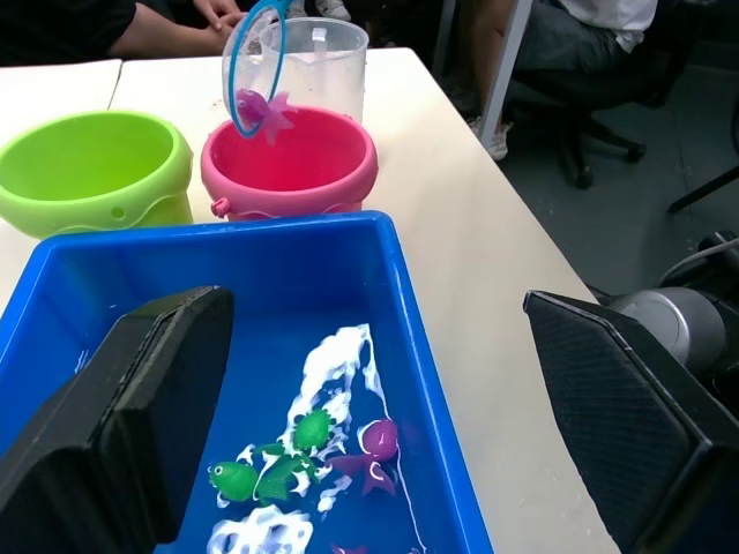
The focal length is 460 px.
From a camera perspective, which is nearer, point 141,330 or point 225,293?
point 141,330

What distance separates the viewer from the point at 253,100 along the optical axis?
0.915 feet

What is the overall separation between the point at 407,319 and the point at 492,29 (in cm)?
128.7

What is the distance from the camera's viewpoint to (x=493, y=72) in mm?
1256

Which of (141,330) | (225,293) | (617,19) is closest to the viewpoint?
(141,330)

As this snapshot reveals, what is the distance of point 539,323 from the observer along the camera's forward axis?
9.6 cm

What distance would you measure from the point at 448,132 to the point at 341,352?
0.303m

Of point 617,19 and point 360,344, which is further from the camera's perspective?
point 617,19

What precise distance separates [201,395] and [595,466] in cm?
6.7

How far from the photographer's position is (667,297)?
1.153 feet

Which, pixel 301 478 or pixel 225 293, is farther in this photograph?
pixel 301 478

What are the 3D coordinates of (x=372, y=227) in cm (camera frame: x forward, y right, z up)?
(24.7, 0.4, 2.9)

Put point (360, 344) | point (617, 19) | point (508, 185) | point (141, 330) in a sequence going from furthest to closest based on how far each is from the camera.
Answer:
point (617, 19) → point (508, 185) → point (360, 344) → point (141, 330)

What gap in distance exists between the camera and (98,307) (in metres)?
0.255

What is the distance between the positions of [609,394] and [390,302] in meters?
0.146

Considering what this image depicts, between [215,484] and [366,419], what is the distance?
0.241 ft

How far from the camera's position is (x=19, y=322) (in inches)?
7.57

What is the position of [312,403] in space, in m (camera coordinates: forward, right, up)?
(0.229, -0.026, -0.061)

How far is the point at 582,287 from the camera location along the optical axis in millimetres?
313

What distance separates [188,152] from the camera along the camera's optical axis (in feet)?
0.888

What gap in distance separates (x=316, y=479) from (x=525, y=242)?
0.792 ft

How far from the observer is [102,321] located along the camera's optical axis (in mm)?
260

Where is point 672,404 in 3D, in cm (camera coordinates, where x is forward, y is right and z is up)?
(5.9, 4.1, -1.6)
